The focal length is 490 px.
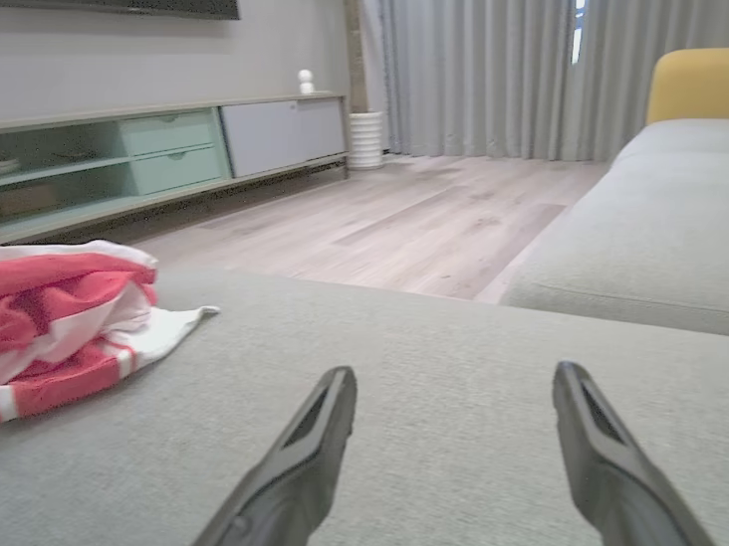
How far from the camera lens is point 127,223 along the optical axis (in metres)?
2.54

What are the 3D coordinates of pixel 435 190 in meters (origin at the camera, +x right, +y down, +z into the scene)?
(0.397, -0.454, 2.767)

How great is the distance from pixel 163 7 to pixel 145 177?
0.83 metres

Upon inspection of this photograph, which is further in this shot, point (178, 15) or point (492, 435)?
point (178, 15)

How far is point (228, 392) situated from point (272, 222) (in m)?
2.09

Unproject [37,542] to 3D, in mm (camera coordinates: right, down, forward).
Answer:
(-156, 129, 240)

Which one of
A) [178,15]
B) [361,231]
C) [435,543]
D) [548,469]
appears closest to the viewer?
[435,543]

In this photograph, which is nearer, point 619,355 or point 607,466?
point 607,466

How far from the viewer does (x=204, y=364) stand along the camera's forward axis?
0.37 metres

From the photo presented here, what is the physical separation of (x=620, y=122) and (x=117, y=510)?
3.65m

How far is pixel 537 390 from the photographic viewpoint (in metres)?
0.29

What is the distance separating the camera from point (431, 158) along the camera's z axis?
381.0 centimetres

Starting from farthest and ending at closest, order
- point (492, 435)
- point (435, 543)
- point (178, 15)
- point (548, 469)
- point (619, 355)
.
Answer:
1. point (178, 15)
2. point (619, 355)
3. point (492, 435)
4. point (548, 469)
5. point (435, 543)

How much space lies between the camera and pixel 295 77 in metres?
3.28

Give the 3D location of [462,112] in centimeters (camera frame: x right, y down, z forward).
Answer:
(74.3, -119.7, 379.3)

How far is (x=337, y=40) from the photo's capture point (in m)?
3.56

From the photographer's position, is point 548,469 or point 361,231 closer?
point 548,469

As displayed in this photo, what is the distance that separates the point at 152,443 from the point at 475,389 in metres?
0.19

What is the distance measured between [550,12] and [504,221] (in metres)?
1.98

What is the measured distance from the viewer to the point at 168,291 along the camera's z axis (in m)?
0.55

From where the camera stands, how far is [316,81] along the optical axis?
343.4 cm

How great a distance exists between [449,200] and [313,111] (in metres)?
0.96

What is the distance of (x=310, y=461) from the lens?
0.08 meters
